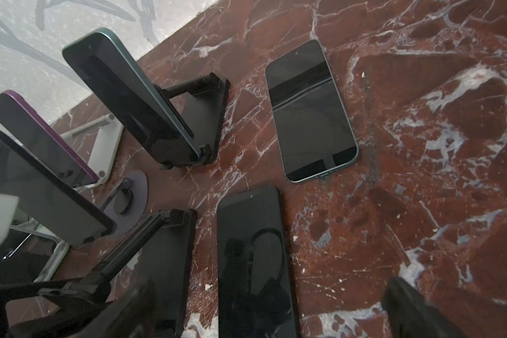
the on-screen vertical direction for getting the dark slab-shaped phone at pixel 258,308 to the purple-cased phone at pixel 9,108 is up
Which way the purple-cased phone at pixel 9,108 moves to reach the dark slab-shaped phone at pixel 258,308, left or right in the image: right.
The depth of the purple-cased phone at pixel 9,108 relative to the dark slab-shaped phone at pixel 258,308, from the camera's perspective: farther.
